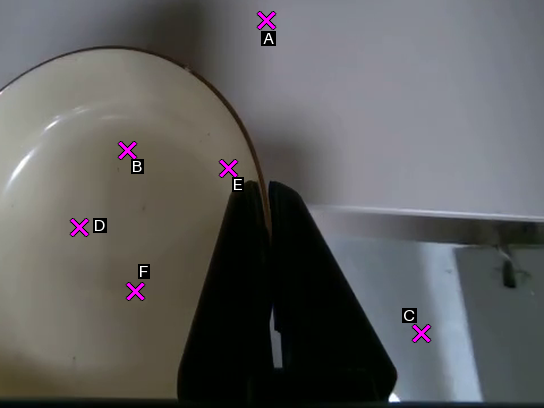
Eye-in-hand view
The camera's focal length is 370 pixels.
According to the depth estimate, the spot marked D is 16.2 cm from the camera.
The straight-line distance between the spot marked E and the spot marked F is 6.7 cm.
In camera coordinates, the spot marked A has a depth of 20.1 cm.
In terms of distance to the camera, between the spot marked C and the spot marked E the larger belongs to the spot marked C.
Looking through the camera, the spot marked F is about 15.6 cm away.
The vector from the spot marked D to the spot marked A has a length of 14.4 cm.
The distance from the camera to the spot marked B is 16.4 cm.
